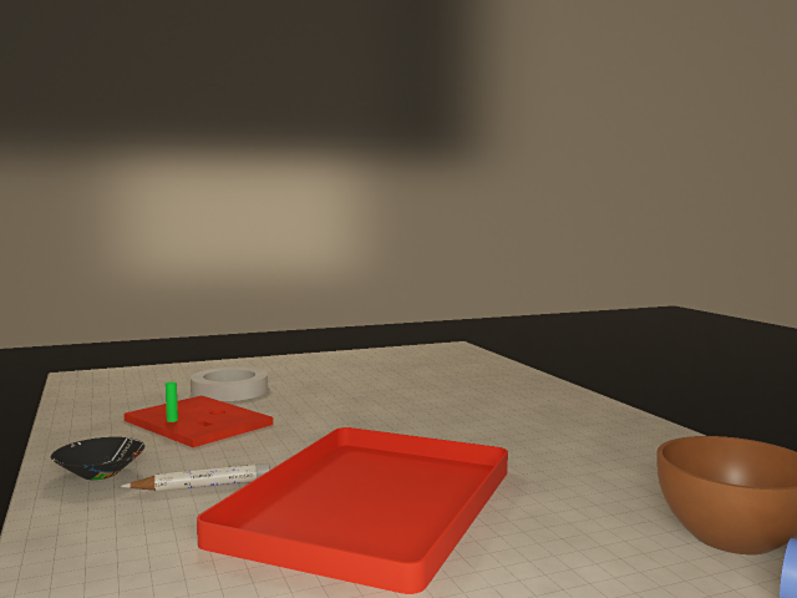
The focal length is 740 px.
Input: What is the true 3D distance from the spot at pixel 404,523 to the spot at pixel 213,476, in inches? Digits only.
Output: 8.1
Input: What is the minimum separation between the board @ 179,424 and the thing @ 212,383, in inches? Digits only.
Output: 0.4
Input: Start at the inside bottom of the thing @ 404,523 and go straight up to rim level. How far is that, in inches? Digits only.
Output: 0.8
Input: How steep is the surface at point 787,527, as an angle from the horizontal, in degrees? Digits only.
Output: 68
